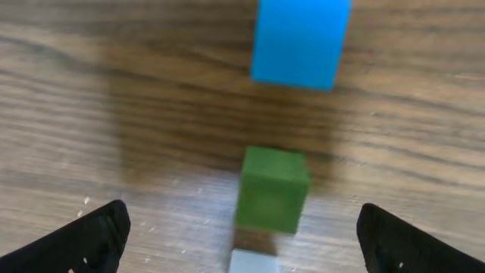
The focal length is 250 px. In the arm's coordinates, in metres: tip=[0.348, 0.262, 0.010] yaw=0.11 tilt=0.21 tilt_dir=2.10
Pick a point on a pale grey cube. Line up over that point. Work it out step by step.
Pale grey cube: at (254, 261)
Spot straight below the gripper: (242, 215)
Offset right in the image ≈ 0.006 m
Offset up in the image ≈ -0.041 m
Image right, in the arm's axes = (cos(yaw), sin(yaw)) = (cos(0.11), sin(0.11)) = (0.994, 0.110)
Image up, in the arm's axes = (-sin(yaw), cos(yaw)) = (-0.110, 0.994)
Move = offset right · image right + offset up · image up = 0.006 · (0.994, 0.110) + (-0.041) · (-0.110, 0.994) = (0.010, -0.040) m
Target = tip + move = (0.348, 0.262) + (0.010, -0.040) = (0.358, 0.222) m
Distance to move = √(0.010² + (-0.040)²) = 0.041 m
Lined up before the move (within 0.02 m)? 0.041 ≥ 0.02, so no
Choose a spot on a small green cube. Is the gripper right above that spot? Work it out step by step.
Small green cube: at (270, 189)
Spot straight below the gripper: (242, 215)
Offset right in the image ≈ 0.011 m
Offset up in the image ≈ 0.015 m
Image right, in the arm's axes = (cos(yaw), sin(yaw)) = (cos(0.11), sin(0.11)) = (0.994, 0.110)
Image up, in the arm's axes = (-sin(yaw), cos(yaw)) = (-0.110, 0.994)
Move = offset right · image right + offset up · image up = 0.011 · (0.994, 0.110) + 0.015 · (-0.110, 0.994) = (0.009, 0.016) m
Target = tip + move = (0.348, 0.262) + (0.009, 0.016) = (0.357, 0.278) m
Distance to move = √(0.009² + 0.016²) = 0.018 m
Lined up (within 0.02 m)? 0.018 < 0.02, so yes
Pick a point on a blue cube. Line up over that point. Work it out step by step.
Blue cube: at (301, 38)
Spot straight below the gripper: (242, 215)
Offset right in the image ≈ 0.016 m
Offset up in the image ≈ 0.067 m
Image right, in the arm's axes = (cos(yaw), sin(yaw)) = (cos(0.11), sin(0.11)) = (0.994, 0.110)
Image up, in the arm's axes = (-sin(yaw), cos(yaw)) = (-0.110, 0.994)
Move = offset right · image right + offset up · image up = 0.016 · (0.994, 0.110) + 0.067 · (-0.110, 0.994) = (0.009, 0.068) m
Target = tip + move = (0.348, 0.262) + (0.009, 0.068) = (0.357, 0.330) m
Distance to move = √(0.009² + 0.068²) = 0.069 m
Lined up before the move (within 0.02 m)? 0.069 ≥ 0.02, so no
